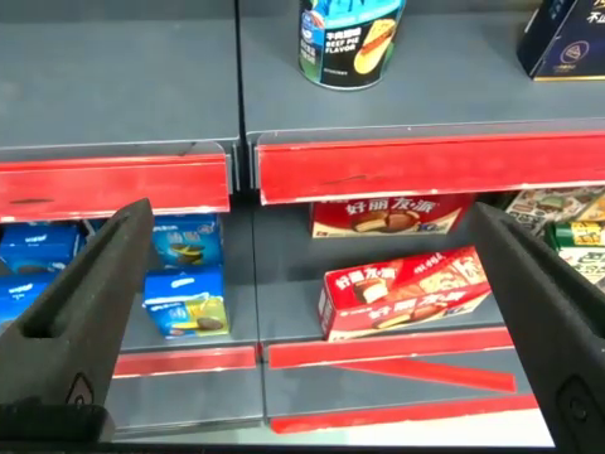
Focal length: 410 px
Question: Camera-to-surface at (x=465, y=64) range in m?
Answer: 0.319

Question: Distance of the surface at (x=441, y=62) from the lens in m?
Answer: 0.322

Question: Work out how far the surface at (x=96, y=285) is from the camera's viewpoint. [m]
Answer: 0.085

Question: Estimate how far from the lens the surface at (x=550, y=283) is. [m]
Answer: 0.093

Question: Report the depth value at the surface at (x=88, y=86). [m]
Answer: 0.288

